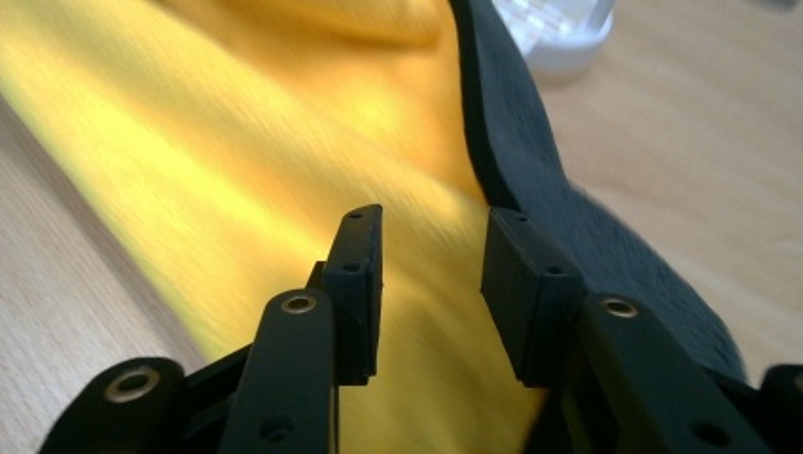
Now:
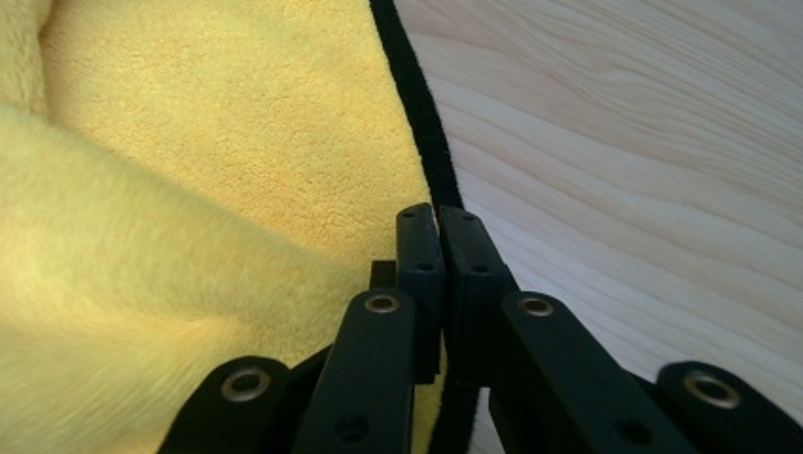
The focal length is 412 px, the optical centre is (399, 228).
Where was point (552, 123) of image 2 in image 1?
[741, 288]
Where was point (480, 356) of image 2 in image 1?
on the gripper
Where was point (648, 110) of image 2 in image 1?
out of view
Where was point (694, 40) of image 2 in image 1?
out of view
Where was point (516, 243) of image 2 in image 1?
hidden
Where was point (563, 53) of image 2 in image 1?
[746, 224]
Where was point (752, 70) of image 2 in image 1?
out of view
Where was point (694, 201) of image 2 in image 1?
out of view
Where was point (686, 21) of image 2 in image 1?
out of view
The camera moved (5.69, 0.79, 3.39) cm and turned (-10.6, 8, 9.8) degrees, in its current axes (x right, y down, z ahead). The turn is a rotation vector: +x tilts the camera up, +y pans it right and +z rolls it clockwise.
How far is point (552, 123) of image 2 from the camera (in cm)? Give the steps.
Same point in image 1: (741, 288)
Lens distortion: small
With the camera's turn undone = (741, 288) rotated by (10.6, -8, -9.8) degrees = (653, 161)
Parallax in x = 653 − 552 = 101 px
Pixels from centre = 653 − 399 = 254 px
Depth = (focal length × move right − pixels from centre × move ahead) / parallax = (412 × 5.69 − 254 × 3.39) / 101 = (2344.28 − 861.06) / 101 = 1483.22 / 101 = 14.7 cm
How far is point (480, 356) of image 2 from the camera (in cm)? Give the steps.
Same point in image 1: it moves with the camera, so can't triangulate
Estimated depth ≈ 7.9 cm
